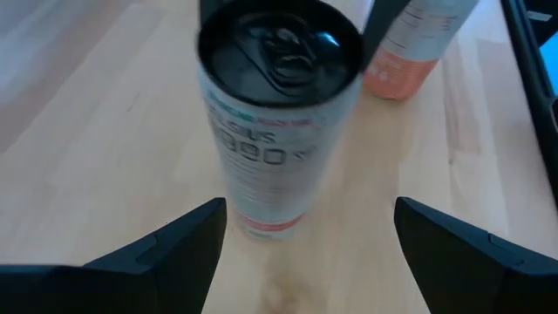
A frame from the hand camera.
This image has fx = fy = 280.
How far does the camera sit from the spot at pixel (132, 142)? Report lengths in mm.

around 246 millimeters

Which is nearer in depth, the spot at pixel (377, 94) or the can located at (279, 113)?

the can located at (279, 113)

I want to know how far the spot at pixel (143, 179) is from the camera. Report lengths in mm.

around 230 millimeters

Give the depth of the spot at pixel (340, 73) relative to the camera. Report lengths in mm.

around 96 millimeters

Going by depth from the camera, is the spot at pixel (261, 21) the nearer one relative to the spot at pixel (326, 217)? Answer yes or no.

yes

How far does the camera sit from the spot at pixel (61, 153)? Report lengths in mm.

around 236 millimeters

